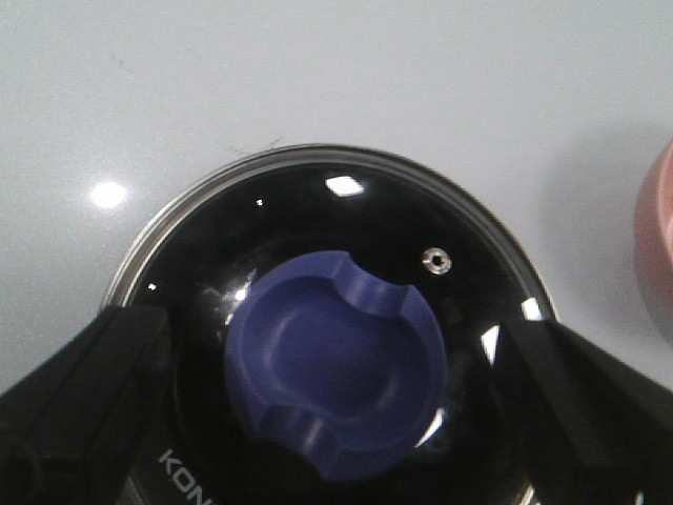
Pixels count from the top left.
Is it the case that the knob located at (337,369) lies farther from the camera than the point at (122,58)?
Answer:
no
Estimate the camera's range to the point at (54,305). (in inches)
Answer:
It's 10.6 inches away.
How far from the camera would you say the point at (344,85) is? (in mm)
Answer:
Its depth is about 313 millimeters.
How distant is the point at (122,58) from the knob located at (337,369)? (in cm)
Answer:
Estimated: 25.2 centimeters.
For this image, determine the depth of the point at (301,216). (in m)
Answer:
Around 0.199 meters.
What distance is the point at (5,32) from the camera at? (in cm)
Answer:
Depth: 30.8 centimeters.
